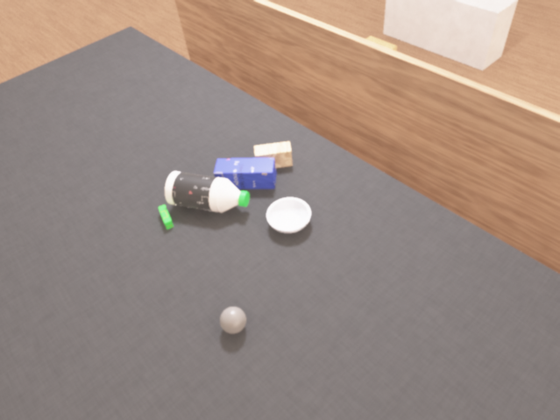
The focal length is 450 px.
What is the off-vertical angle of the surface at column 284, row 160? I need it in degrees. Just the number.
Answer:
0
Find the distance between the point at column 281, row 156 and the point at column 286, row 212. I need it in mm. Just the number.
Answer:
144
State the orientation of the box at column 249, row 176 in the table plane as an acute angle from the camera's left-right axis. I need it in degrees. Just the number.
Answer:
4
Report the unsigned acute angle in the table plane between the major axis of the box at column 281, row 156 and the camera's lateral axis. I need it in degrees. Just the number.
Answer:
5
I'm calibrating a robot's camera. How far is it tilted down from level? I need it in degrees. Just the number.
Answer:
48
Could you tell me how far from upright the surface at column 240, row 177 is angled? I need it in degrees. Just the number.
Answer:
1
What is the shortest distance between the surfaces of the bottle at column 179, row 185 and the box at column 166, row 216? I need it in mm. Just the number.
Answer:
9
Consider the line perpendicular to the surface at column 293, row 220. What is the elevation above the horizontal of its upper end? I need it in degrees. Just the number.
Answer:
90
